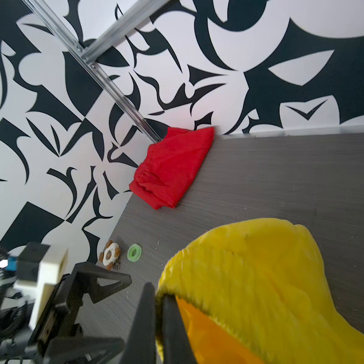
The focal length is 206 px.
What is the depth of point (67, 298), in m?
0.28
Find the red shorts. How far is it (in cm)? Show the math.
Position in the image: (172, 168)
Edges: (149, 204), (188, 130)
Apparent size = sqrt((188 - 149)**2 + (204 - 130)**2) = 84 px
Physical size ~ 27.6 cm
Depth = focal length * physical size / apparent size = 206 * 27.6 / 84 = 67.7 cm
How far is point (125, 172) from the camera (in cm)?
87.9
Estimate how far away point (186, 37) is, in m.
0.48
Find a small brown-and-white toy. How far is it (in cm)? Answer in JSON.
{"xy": [112, 254], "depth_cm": 67.0}
